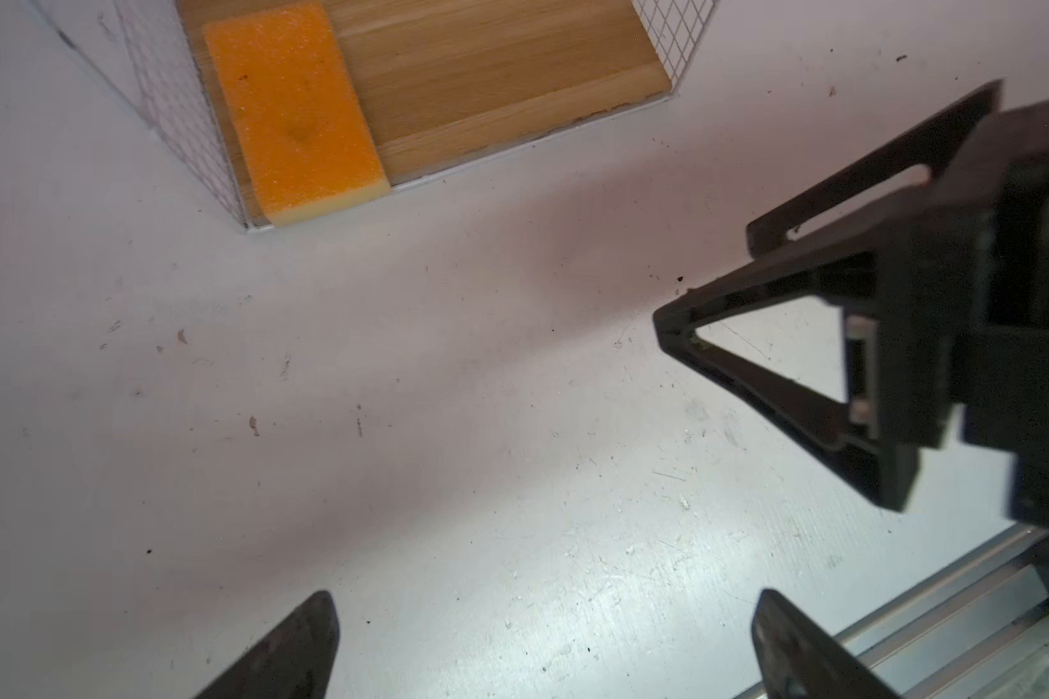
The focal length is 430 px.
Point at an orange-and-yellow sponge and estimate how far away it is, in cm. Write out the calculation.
Location: (287, 88)
Opposite edges: (235, 129), (354, 90)
Apparent span = sqrt((354 - 235)^2 + (129 - 90)^2) = 125 px
Physical span: about 6.7 cm
Depth = focal length * physical span / apparent span = 430 * 6.7 / 125 = 23.0 cm
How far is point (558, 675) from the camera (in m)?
0.23
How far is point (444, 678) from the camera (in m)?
0.23
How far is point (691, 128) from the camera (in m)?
0.31
